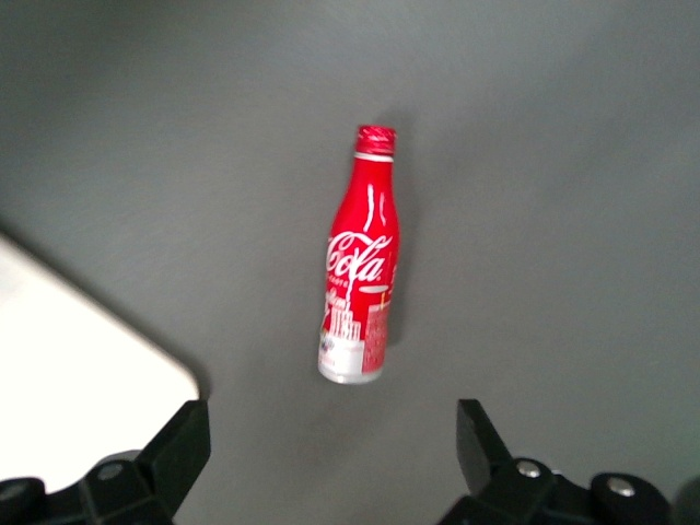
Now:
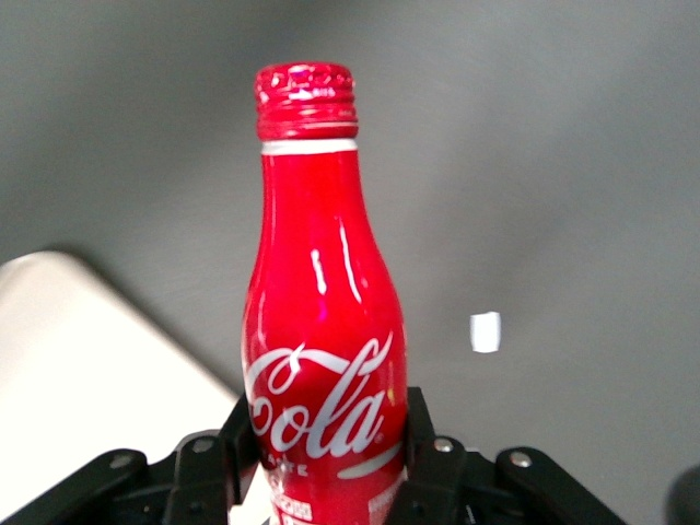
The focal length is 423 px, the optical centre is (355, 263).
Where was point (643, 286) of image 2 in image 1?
[492, 220]
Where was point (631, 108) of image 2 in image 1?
[476, 58]
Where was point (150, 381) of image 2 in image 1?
[51, 318]
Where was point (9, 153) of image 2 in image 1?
out of view
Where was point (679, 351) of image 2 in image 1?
[524, 277]
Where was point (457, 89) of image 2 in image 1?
[318, 38]
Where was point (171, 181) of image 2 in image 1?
[51, 126]
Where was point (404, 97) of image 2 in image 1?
[269, 46]
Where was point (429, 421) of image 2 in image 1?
on the gripper
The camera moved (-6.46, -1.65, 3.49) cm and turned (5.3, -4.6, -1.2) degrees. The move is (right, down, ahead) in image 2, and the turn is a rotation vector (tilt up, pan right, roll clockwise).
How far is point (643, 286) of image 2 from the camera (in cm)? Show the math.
In image 1: (492, 220)
Lens distortion: small
With the camera's turn undone = (492, 220) rotated by (-5.3, 4.6, 1.2) degrees = (530, 262)
Parallax in x = 530 - 643 = -113 px
Pixels from centre = 530 - 355 = 175 px
Depth = (focal length · move right - pixels from centre · move ahead) / parallax = (423 · (-6.46) - 175 · 3.49) / (-113) = (-2732.58 - 610.75) / (-113) = -3343.33 / (-113) = 29.6 cm
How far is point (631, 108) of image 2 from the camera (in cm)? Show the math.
In image 1: (476, 58)
Lens distortion: small
With the camera's turn undone = (476, 58) rotated by (-5.3, 4.6, 1.2) degrees = (512, 103)
Parallax in x = 512 - 631 = -119 px
Pixels from centre = 512 - 355 = 157 px
Depth = (focal length · move right - pixels from centre · move ahead) / parallax = (423 · (-6.46) - 157 · 3.49) / (-119) = (-2732.58 - 547.93) / (-119) = -3280.51 / (-119) = 27.6 cm
